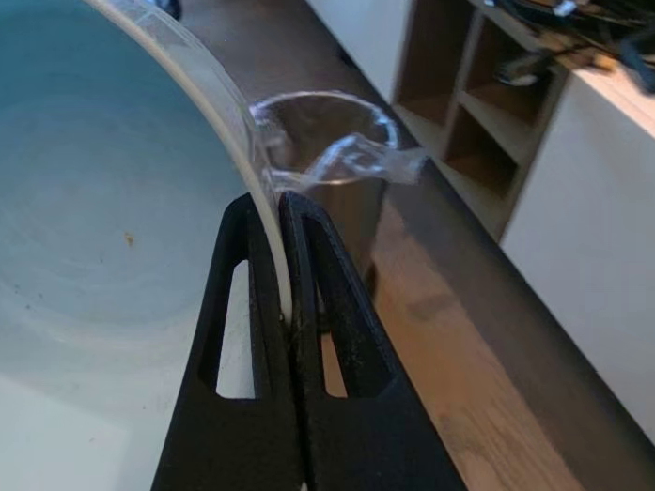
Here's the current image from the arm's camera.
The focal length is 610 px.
(1) Camera-to-spot at 568,251 range (centimeters)? Number only.
Solution: 84.9
(2) Checking: how far is the spot at 417,242 from my camera right now (centimeters)? Number only.
Solution: 111.3
(3) Tell me how far into the scene the spot at 295,75 sits, measured from the camera. (in centimeters) Number only.
Solution: 148.3
(4) The spot at 455,108 or the spot at 428,224: which one is nearer the camera?
Solution: spot at 455,108
(5) Estimate the camera's range to the spot at 569,47. (in centimeters) Number only.
Solution: 75.6
